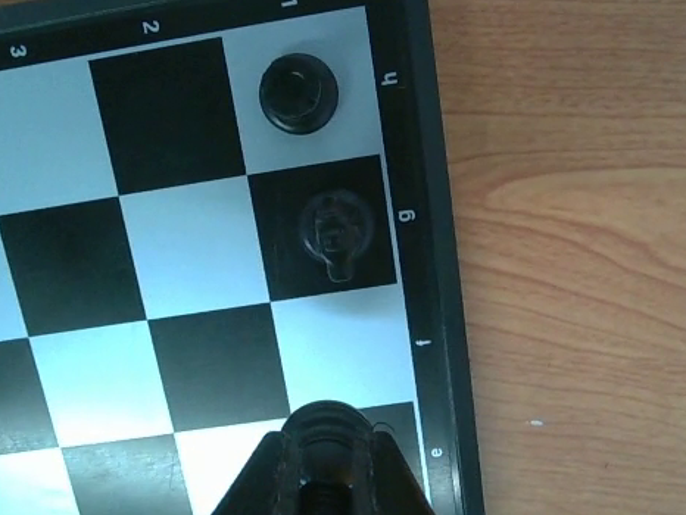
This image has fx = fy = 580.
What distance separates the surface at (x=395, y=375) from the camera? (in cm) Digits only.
14.7
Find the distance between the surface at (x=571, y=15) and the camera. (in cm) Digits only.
14.5
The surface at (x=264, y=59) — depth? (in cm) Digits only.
13.0
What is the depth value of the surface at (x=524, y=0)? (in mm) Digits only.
144
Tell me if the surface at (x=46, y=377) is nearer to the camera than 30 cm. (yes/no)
Yes.
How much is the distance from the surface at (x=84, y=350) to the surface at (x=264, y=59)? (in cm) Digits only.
8.5
